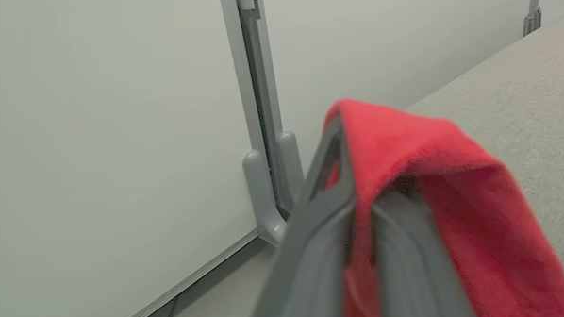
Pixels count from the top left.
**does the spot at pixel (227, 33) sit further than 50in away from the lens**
no

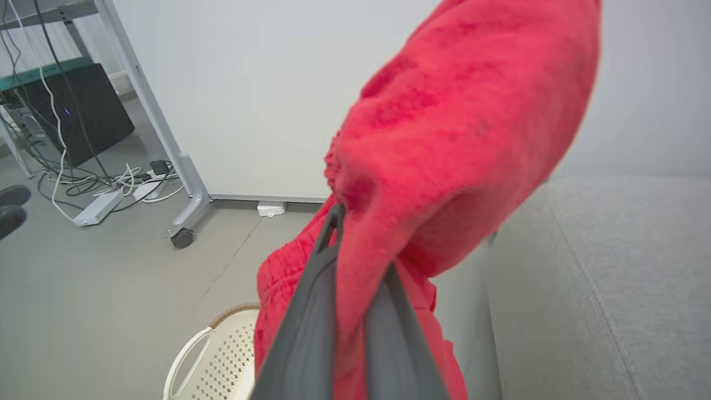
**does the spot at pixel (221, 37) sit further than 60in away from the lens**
no

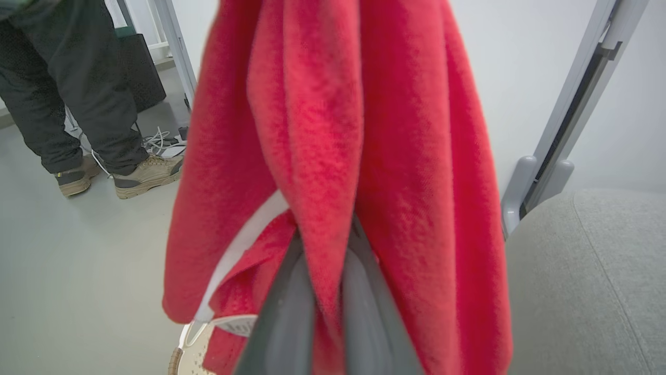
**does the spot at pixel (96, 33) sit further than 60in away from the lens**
no

